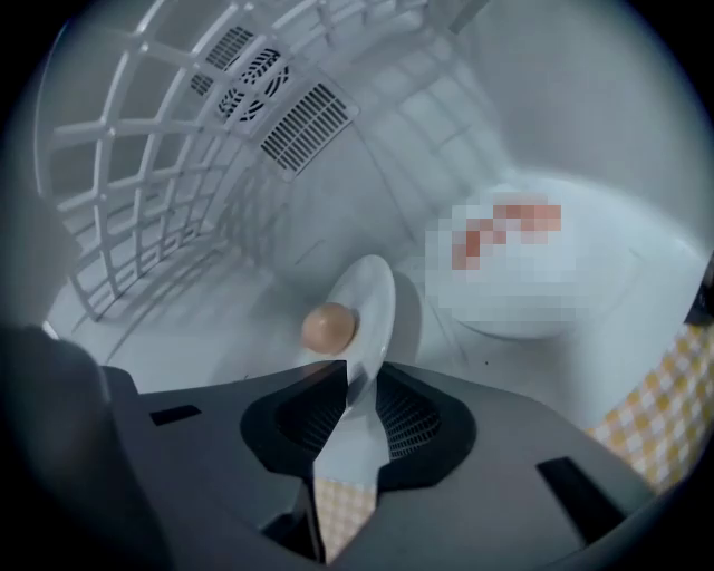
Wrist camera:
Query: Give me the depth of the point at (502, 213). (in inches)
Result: 4.7
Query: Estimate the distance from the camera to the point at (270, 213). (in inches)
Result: 6.8
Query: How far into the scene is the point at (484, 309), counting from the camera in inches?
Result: 3.6
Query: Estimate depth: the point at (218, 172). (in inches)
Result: 5.4
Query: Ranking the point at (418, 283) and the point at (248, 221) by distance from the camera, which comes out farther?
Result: point at (248, 221)
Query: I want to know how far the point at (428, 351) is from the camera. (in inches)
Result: 4.2
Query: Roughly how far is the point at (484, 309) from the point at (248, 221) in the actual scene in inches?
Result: 9.8
